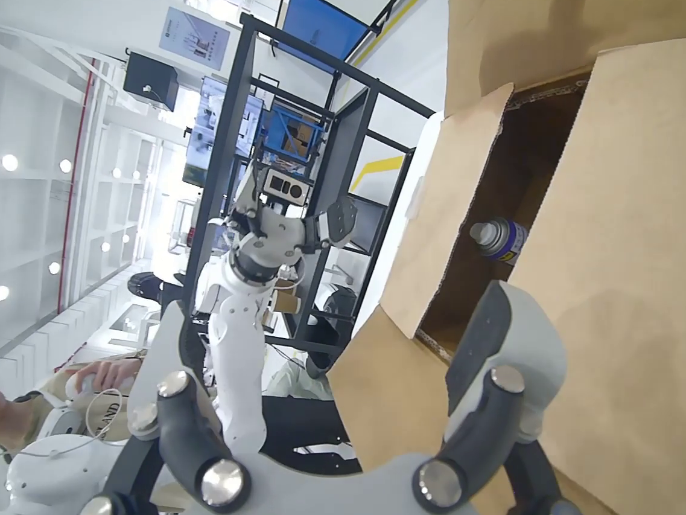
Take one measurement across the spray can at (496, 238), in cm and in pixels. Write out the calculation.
Actual size ≈ 4.3 cm
Edge pixels: (487, 258), (505, 220)
Apparent size = √((505 − 487)² + (258 − 220)²) = 42 px
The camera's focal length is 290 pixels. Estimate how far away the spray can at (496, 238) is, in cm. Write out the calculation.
Distance from the camera = focal length × actual size ÷ apparent size = 290 × 4.3 ÷ 42 = 29.7 cm
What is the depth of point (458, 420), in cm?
7.3
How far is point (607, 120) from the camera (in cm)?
16.2
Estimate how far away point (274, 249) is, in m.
0.339
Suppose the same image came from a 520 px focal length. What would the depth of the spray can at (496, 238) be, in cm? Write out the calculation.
Distance from the camera = focal length × actual size ÷ apparent size = 520 × 4.3 ÷ 42 = 53.2 cm
